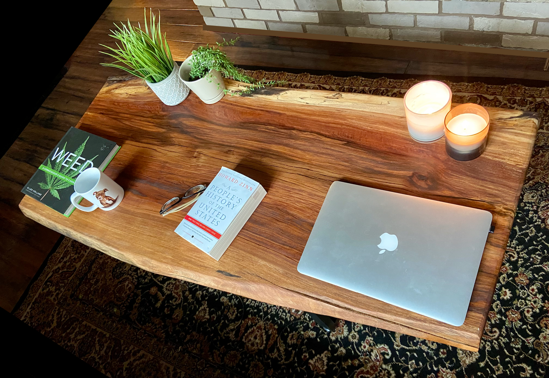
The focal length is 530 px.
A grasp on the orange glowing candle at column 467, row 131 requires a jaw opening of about 0.087 meters.
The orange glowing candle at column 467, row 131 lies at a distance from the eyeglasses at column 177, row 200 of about 0.650 meters.
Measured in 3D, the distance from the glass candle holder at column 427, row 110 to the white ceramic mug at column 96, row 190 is 0.768 meters.
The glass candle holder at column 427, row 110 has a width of 0.089 meters.
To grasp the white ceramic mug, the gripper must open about 0.097 meters.
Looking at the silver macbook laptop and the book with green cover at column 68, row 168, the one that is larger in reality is the silver macbook laptop.
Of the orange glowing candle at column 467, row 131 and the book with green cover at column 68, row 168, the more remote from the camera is the book with green cover.
